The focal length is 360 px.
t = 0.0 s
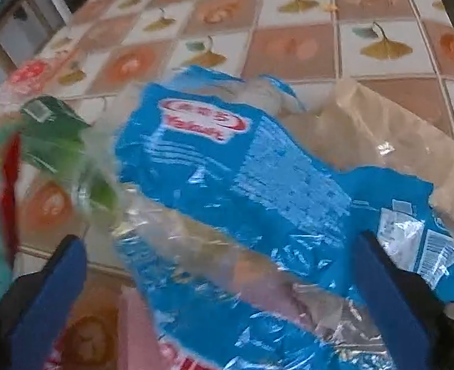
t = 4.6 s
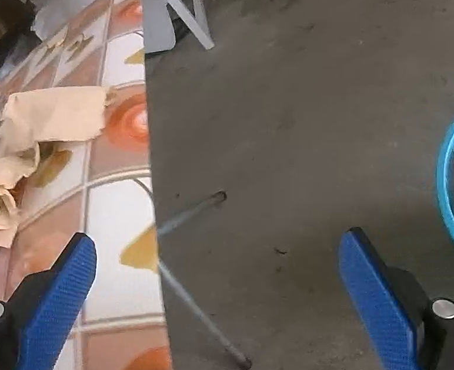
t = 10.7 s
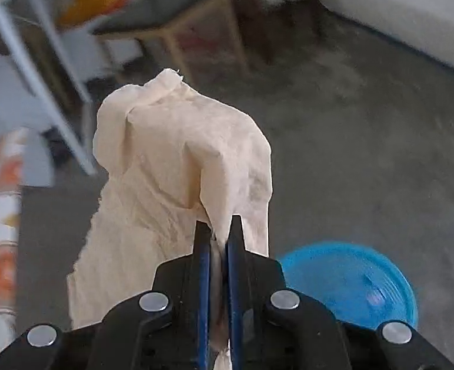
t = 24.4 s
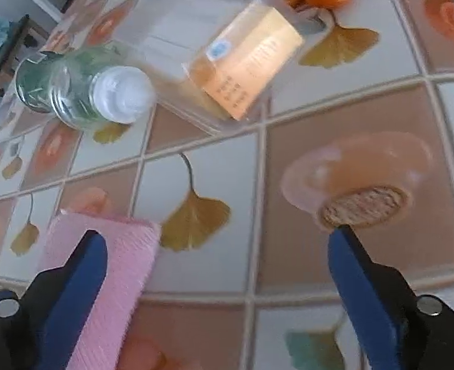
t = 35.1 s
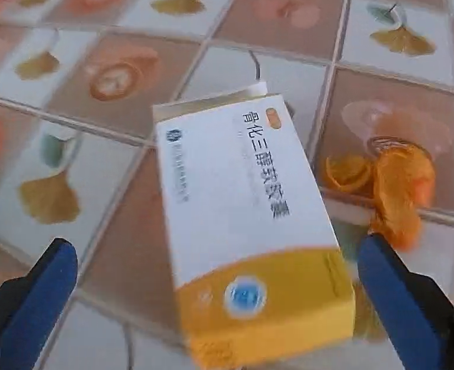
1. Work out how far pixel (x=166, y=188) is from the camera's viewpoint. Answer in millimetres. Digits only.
171
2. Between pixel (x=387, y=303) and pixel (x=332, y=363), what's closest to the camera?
pixel (x=387, y=303)
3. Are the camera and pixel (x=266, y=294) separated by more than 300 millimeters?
nope
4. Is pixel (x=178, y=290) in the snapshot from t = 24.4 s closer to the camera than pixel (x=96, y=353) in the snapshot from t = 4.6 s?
nope
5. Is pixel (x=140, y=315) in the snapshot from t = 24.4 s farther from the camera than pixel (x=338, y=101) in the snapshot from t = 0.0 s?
nope
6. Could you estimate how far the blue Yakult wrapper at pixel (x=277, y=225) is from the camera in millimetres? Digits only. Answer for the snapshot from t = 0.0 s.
151
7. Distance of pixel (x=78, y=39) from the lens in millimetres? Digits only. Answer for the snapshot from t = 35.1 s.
289
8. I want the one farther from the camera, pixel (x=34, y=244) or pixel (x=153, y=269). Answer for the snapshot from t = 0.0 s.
pixel (x=34, y=244)
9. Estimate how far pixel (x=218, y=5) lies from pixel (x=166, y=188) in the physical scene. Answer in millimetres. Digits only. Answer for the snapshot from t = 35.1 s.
197
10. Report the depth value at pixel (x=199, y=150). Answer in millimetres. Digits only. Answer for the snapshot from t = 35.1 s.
178
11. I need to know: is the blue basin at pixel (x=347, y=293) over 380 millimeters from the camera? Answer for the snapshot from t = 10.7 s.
yep
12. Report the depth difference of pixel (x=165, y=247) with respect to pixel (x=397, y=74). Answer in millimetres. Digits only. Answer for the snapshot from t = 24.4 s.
34
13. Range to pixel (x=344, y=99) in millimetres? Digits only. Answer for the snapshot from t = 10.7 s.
1144
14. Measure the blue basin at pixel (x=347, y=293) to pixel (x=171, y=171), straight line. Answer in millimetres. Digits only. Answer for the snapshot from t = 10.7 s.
526
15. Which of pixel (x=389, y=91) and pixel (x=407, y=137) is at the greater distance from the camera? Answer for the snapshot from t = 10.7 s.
pixel (x=389, y=91)
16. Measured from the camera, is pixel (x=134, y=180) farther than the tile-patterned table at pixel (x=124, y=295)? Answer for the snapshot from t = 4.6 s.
yep
